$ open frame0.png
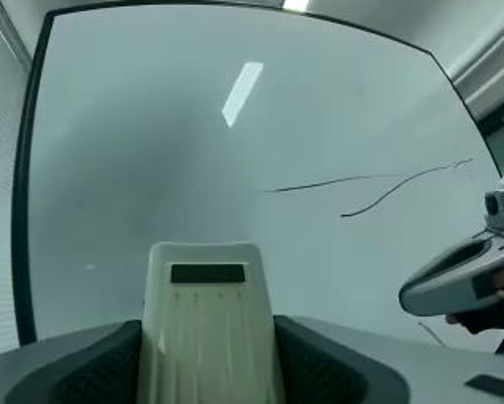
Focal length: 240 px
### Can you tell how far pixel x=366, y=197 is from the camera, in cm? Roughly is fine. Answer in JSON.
{"result_cm": 37}

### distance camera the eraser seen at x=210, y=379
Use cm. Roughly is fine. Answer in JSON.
{"result_cm": 7}

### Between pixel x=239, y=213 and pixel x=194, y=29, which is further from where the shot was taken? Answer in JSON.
{"result": "pixel x=194, y=29"}

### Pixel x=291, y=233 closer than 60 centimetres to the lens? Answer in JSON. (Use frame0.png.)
{"result": true}

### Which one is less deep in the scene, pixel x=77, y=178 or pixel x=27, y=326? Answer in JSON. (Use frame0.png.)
{"result": "pixel x=27, y=326"}

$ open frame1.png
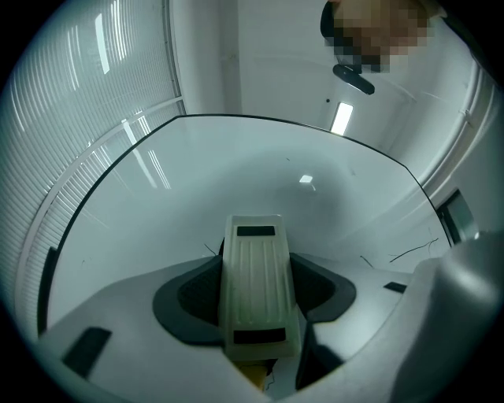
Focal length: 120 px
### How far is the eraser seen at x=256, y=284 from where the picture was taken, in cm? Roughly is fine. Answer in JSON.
{"result_cm": 7}

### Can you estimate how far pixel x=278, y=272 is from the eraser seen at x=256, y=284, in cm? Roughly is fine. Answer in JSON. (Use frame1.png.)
{"result_cm": 2}

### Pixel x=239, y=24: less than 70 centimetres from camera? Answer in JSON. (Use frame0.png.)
{"result": true}

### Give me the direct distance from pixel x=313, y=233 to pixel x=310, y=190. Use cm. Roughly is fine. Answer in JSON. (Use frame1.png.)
{"result_cm": 7}

